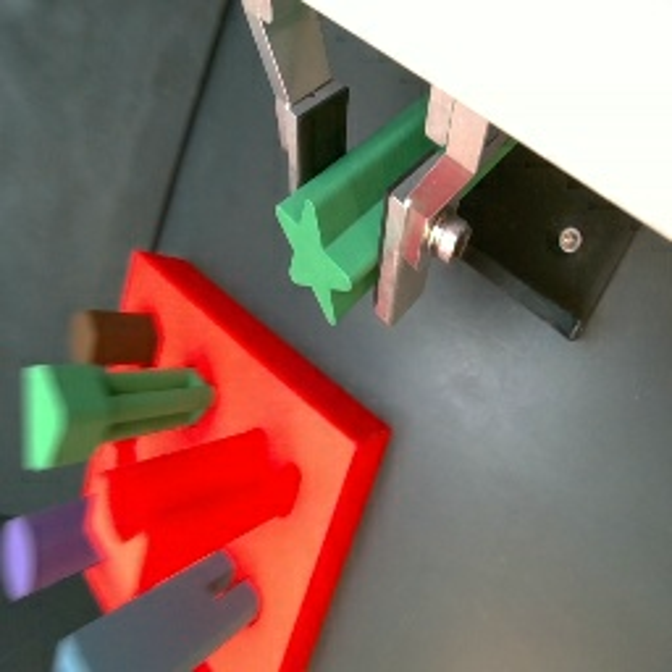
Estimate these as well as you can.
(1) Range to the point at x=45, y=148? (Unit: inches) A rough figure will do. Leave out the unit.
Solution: 14
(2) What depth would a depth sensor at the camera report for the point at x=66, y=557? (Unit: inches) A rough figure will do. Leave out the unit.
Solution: 9
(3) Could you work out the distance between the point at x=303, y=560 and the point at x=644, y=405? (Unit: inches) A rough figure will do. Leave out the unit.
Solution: 8
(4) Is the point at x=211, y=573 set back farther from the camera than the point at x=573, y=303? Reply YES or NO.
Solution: YES
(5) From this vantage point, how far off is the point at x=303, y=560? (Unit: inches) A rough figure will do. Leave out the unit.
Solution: 10
